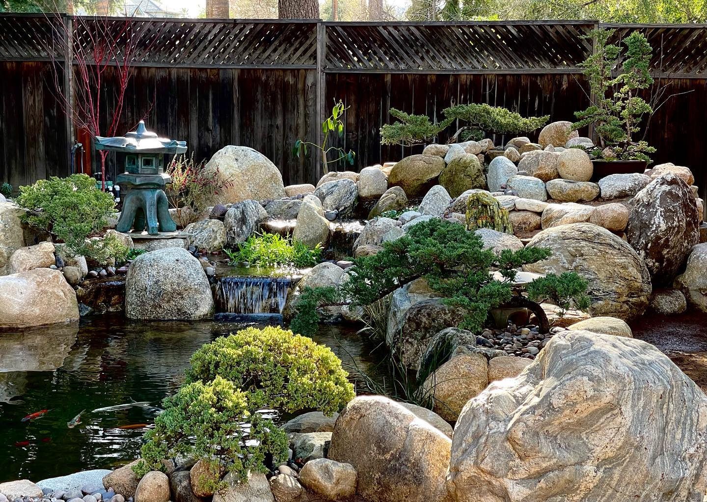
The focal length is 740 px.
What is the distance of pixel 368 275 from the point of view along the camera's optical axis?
17.4ft

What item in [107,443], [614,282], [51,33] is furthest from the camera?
[51,33]

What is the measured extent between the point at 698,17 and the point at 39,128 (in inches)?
501

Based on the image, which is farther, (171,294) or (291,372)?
(171,294)

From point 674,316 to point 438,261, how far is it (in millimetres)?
3254

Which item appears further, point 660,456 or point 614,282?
point 614,282

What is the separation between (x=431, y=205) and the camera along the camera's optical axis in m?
9.10

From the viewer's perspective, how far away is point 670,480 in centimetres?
251

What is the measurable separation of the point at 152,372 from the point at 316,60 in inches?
276

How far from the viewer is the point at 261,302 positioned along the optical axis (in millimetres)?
7688

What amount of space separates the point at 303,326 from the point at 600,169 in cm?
576

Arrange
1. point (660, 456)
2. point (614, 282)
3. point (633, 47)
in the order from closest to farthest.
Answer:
1. point (660, 456)
2. point (614, 282)
3. point (633, 47)

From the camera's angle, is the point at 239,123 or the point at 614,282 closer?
the point at 614,282

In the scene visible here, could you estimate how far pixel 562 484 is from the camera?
2.52m

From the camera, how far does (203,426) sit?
318 centimetres

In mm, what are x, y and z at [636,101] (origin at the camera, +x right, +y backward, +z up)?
(3534, -9219, 1870)

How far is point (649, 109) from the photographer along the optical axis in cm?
927

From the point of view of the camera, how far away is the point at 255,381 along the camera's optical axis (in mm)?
3678

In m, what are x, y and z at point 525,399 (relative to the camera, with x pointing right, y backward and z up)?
(0.63, -2.70, -0.54)

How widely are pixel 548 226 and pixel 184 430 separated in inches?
234

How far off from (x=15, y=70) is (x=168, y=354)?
7441 millimetres

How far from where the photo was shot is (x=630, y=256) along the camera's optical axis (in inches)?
264

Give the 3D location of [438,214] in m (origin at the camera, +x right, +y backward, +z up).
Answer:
(1.03, -8.95, 0.44)
